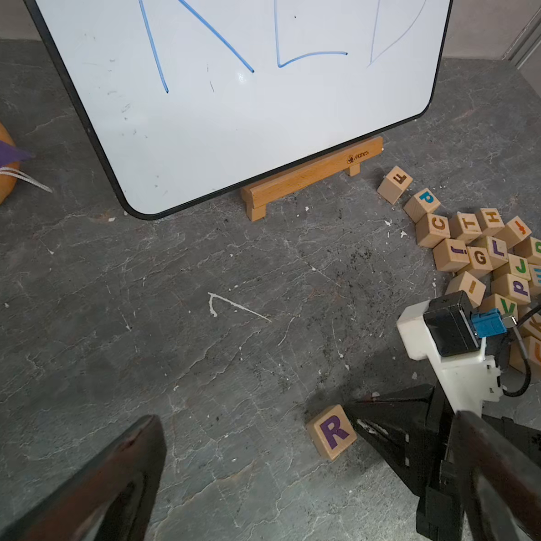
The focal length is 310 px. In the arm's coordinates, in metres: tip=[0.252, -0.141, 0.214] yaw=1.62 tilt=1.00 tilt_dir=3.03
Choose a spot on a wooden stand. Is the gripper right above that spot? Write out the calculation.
Wooden stand: at (306, 178)
Spot straight below the gripper: (252, 442)
Offset right in the picture: about 0.034 m
Offset up in the picture: about 0.239 m
Picture right, in the arm's axes = (cos(yaw), sin(yaw)) = (cos(1.62), sin(1.62)) = (-0.049, 0.999)
Picture up, in the arm's axes = (-sin(yaw), cos(yaw)) = (-0.999, -0.049)
Move = offset right * picture right + offset up * picture up = 0.034 * (-0.049, 0.999) + 0.239 * (-0.999, -0.049) = (-0.240, 0.022) m
Goal = tip + move = (0.252, -0.141) + (-0.240, 0.022) = (0.012, -0.119) m
Distance to move = sqrt((-0.240)^2 + 0.022^2) = 0.241 m
Lined up (within 0.02 m)? 0.241 >= 0.02, so no
